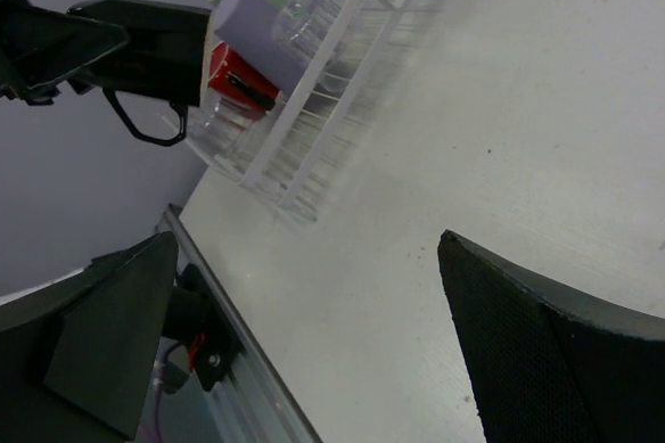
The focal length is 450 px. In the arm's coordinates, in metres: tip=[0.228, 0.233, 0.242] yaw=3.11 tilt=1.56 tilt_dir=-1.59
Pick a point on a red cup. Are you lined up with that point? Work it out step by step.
Red cup: at (236, 79)
Going straight down, the gripper lands at: (569, 363)
Error right in the image ~ -0.233 m
Error up in the image ~ 0.364 m
Image right, in the arm's axes = (cos(yaw), sin(yaw)) = (cos(3.11), sin(3.11)) = (-1.000, 0.032)
Image up, in the arm's axes = (-sin(yaw), cos(yaw)) = (-0.032, -1.000)
Move = error right * image right + error up * image up = -0.233 * (-1.000, 0.032) + 0.364 * (-0.032, -1.000) = (0.221, -0.371) m
Goal = tip + move = (0.228, 0.233) + (0.221, -0.371) = (0.449, -0.138) m
Length of the move = sqrt(0.221**2 + (-0.371)**2) = 0.432 m
Lined up (within 0.02 m)? 0.432 >= 0.02, so no
